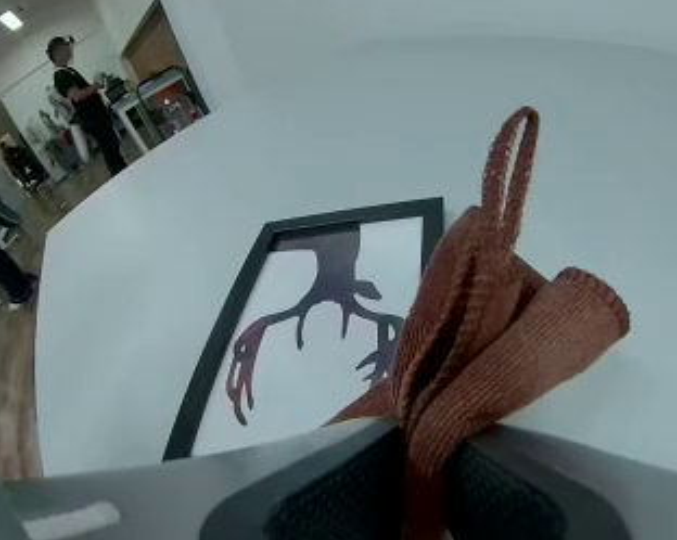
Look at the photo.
The point at (250, 228) sits 31 cm from the camera.
The point at (359, 276) and the point at (363, 224) are 5 cm apart.
Of the point at (363, 224) and the point at (322, 18), the more distant from the viewpoint is the point at (322, 18).
Between the point at (215, 400) and the point at (270, 53), the greater distance from the camera belongs to the point at (270, 53).
The point at (649, 131) lies at roughly 22 cm from the camera.
